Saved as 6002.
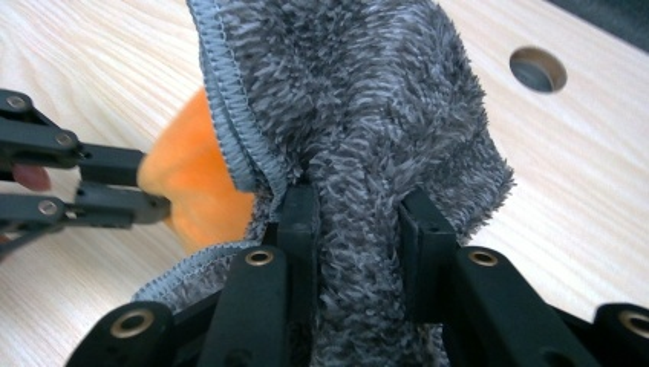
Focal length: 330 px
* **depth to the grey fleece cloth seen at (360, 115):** 0.09 m
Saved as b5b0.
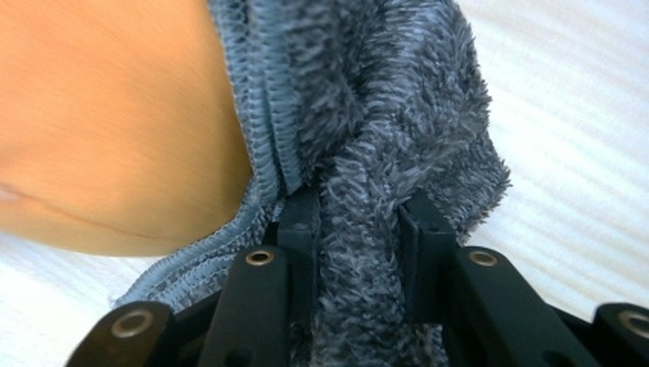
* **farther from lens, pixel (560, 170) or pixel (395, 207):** Pixel (560, 170)
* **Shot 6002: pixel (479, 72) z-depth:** 0.28 m
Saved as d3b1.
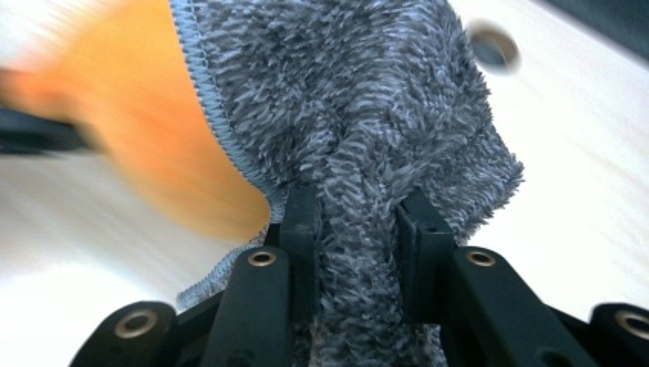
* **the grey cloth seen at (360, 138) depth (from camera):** 0.08 m
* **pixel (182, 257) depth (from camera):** 0.20 m
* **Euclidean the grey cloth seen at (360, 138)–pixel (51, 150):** 0.14 m
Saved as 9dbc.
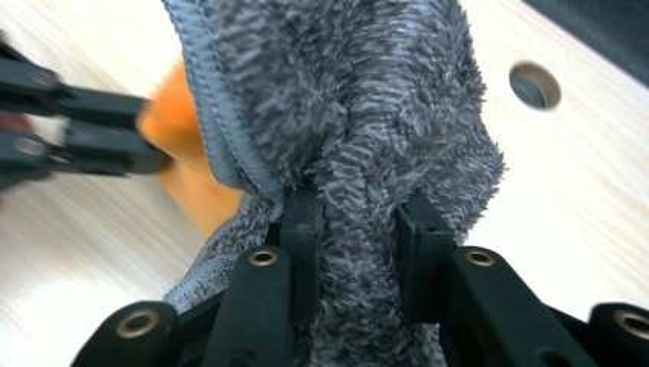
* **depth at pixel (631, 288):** 0.24 m
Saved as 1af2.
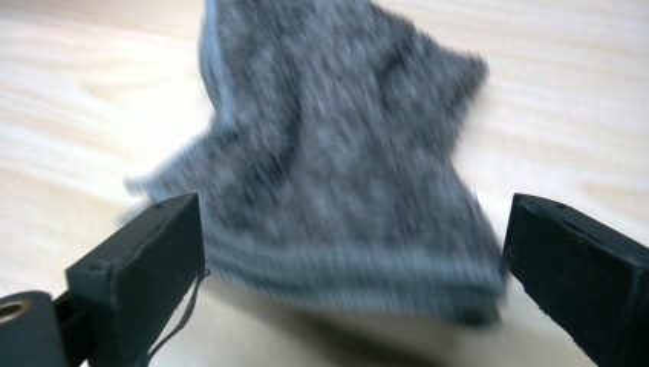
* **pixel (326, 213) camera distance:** 0.11 m
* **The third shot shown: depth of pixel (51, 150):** 0.14 m
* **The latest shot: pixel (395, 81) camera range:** 0.16 m
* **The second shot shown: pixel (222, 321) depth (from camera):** 0.05 m
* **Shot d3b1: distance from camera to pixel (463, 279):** 0.06 m
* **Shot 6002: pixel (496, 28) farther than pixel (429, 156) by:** 0.20 m
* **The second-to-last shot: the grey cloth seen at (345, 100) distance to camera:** 0.09 m
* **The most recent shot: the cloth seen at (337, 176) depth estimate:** 0.12 m
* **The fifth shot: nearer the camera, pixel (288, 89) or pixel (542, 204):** Pixel (542, 204)
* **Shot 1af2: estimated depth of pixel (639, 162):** 0.15 m
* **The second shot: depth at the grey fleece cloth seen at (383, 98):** 0.09 m
